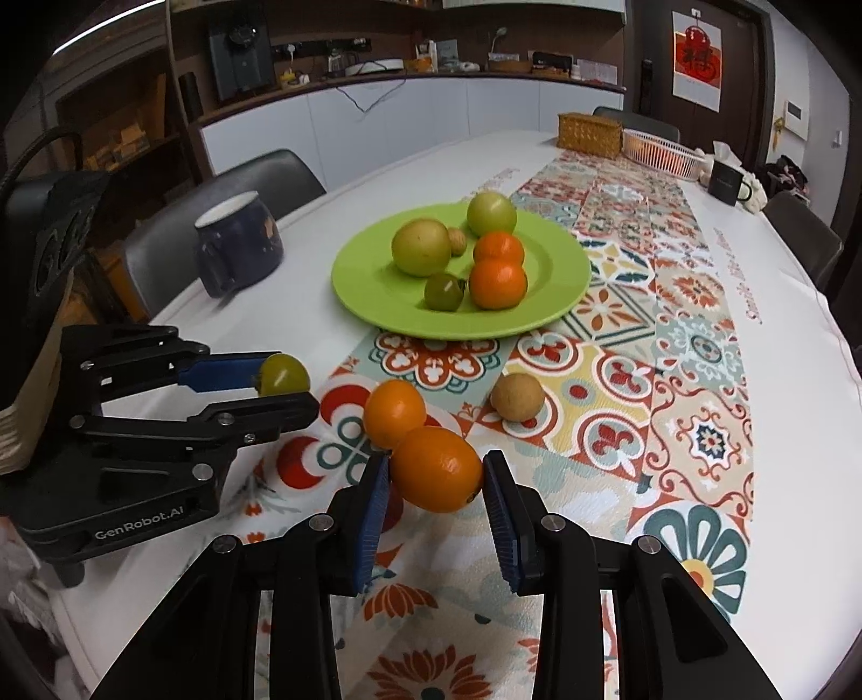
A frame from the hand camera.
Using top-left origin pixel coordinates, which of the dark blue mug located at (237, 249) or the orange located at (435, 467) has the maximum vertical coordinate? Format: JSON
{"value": "the orange"}
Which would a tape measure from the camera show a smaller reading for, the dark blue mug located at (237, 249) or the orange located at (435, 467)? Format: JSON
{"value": "the orange"}
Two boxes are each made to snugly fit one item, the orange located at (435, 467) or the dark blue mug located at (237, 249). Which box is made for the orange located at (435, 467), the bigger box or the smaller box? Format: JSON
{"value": "the smaller box"}
